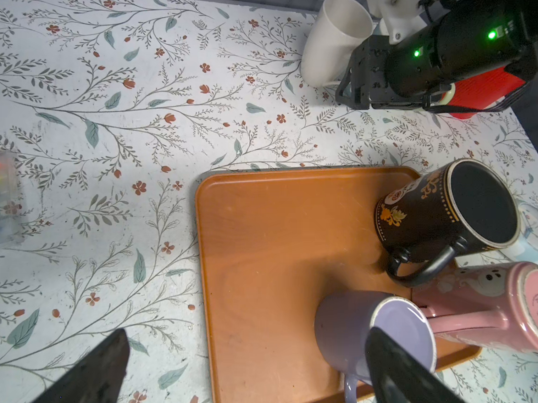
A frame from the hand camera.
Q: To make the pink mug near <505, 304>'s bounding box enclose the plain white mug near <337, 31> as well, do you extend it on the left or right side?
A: left
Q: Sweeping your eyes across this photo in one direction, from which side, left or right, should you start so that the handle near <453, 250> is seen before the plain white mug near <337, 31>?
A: right
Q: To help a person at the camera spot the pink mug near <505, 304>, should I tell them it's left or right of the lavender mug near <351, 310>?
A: right
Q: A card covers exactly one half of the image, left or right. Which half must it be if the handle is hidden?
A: right
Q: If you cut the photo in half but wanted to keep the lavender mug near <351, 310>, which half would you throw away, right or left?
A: left
